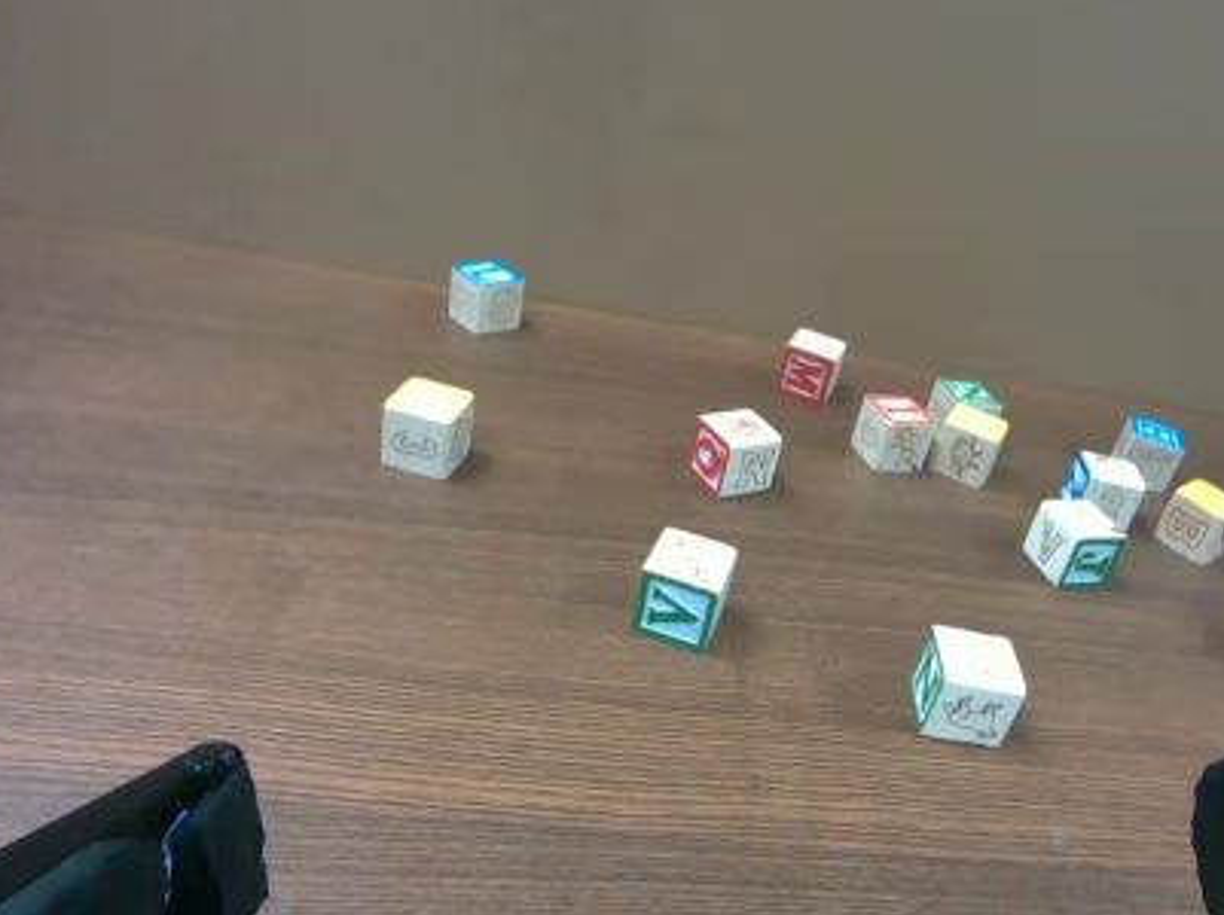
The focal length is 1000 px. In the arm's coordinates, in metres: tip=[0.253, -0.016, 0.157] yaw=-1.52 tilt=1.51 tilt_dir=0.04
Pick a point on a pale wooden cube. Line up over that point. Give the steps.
Pale wooden cube: at (966, 684)
Going straight down, the gripper lands: below the picture
Error right in the picture ≈ 0.112 m
Error up in the picture ≈ 0.192 m
Picture right, in the arm's axes = (cos(yaw), sin(yaw)) = (cos(-1.52), sin(-1.52)) = (0.051, -0.999)
Picture up, in the arm's axes = (-sin(yaw), cos(yaw)) = (0.999, 0.051)
Move = error right × picture right + error up × picture up = 0.112 × (0.051, -0.999) + 0.192 × (0.999, 0.051) = (0.198, -0.102) m
Goal = tip + move = (0.253, -0.016) + (0.198, -0.102) = (0.451, -0.118) m
Distance to move = √(0.198² + (-0.102)²) = 0.223 m
Already lined up (within 0.02 m)? 0.223 ≥ 0.02, so no
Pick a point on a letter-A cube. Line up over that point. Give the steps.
Letter-A cube: at (734, 443)
Going straight down, the gripper lands: below the picture
Error right in the picture ≈ 0.028 m
Error up in the picture ≈ 0.327 m
Picture right, in the arm's axes = (cos(yaw), sin(yaw)) = (cos(-1.52), sin(-1.52)) = (0.051, -0.999)
Picture up, in the arm's axes = (-sin(yaw), cos(yaw)) = (0.999, 0.051)
Move = error right × picture right + error up × picture up = 0.028 × (0.051, -0.999) + 0.327 × (0.999, 0.051) = (0.328, -0.011) m
Goal = tip + move = (0.253, -0.016) + (0.328, -0.011) = (0.581, -0.027) m
Distance to move = √(0.328² + (-0.011)²) = 0.328 m
Already lined up (within 0.02 m)? 0.328 ≥ 0.02, so no
